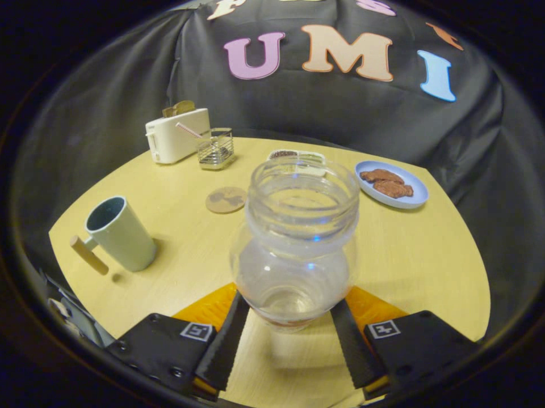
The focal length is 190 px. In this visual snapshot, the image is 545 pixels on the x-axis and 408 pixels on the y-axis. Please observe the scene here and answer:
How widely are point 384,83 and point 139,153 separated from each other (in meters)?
1.263

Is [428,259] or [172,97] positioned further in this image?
[172,97]

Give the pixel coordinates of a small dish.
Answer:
(298,153)

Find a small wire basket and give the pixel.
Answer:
(216, 149)

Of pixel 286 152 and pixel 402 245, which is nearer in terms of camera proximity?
pixel 402 245

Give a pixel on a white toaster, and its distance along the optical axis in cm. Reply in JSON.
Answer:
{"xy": [177, 135], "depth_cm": 48.9}

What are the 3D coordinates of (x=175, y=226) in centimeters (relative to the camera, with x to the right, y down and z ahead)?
(-17.6, 4.5, 30.3)

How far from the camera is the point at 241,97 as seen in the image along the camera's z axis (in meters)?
0.714

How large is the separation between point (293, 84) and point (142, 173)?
0.665 meters

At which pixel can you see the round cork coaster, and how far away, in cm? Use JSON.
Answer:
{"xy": [226, 200], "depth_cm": 35.4}

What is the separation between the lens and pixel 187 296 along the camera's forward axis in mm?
197

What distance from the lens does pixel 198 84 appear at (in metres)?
0.732

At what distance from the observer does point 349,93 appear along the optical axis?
528 mm

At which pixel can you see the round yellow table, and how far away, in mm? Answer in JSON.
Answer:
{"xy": [424, 255], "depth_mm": 225}

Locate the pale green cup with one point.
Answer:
(121,232)

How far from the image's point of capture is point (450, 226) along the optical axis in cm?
26.6

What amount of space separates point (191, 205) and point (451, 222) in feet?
1.880

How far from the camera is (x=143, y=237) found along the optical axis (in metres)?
0.230

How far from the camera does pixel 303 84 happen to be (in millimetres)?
577

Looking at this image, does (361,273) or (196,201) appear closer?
(361,273)

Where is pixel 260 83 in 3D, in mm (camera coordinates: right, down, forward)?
(-68, -593, 634)

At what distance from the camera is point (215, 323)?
79 mm

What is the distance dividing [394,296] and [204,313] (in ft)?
0.767
